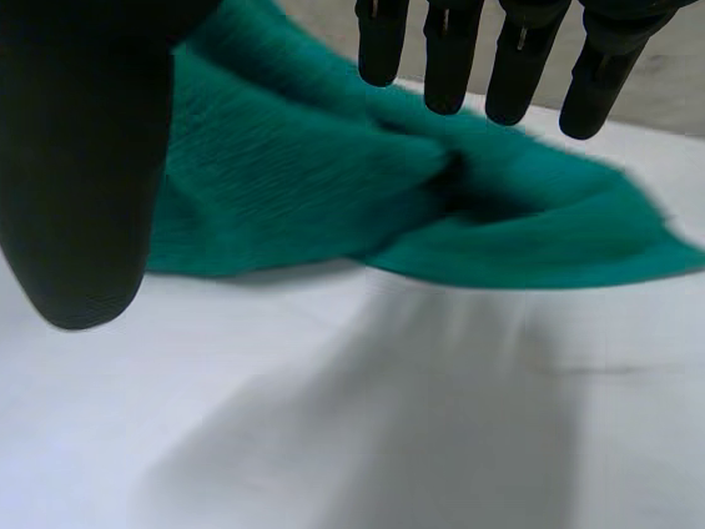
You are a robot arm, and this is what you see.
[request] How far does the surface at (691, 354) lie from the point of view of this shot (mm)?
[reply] 206 millimeters
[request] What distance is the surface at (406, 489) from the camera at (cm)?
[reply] 14.4 centimeters
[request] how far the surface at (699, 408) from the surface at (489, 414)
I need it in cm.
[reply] 8.2 centimeters
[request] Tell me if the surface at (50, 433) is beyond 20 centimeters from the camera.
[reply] no
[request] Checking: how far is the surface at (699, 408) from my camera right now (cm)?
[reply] 17.9 centimeters
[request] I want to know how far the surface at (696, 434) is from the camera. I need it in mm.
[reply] 168 millimeters
